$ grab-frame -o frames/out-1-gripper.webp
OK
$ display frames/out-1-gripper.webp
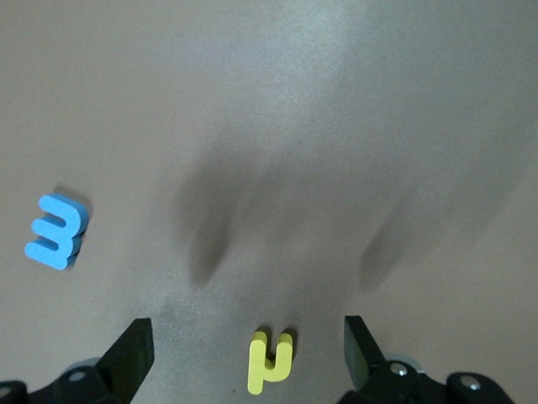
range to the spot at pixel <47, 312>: 184 mm
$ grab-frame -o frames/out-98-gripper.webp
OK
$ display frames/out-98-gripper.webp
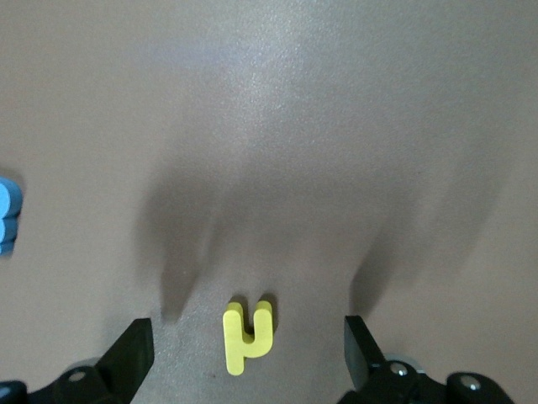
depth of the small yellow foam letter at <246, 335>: 157 mm
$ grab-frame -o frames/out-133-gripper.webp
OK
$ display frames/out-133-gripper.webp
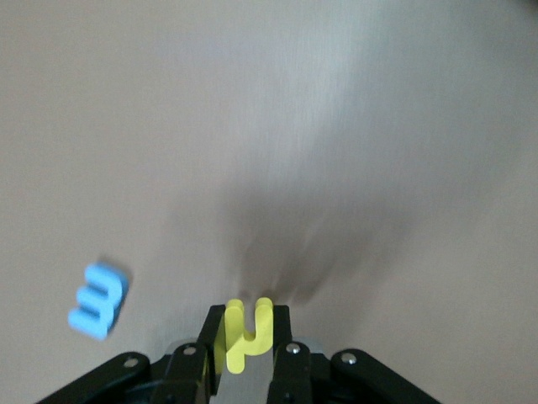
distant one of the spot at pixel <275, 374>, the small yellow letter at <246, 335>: the small yellow letter at <246, 335>
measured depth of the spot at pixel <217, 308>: 155 mm
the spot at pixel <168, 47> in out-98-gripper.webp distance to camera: 141 mm
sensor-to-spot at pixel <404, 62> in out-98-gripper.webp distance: 140 mm
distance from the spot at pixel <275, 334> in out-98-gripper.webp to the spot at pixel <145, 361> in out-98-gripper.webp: 60 mm
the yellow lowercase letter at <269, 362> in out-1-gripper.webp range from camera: 179 mm
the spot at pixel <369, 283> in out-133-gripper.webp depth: 175 mm
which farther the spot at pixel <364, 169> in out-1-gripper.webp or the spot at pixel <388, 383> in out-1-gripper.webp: the spot at pixel <364, 169> in out-1-gripper.webp
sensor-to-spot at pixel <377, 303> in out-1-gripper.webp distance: 174 mm
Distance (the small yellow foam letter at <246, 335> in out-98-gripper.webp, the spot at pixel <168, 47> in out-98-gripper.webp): 137 mm
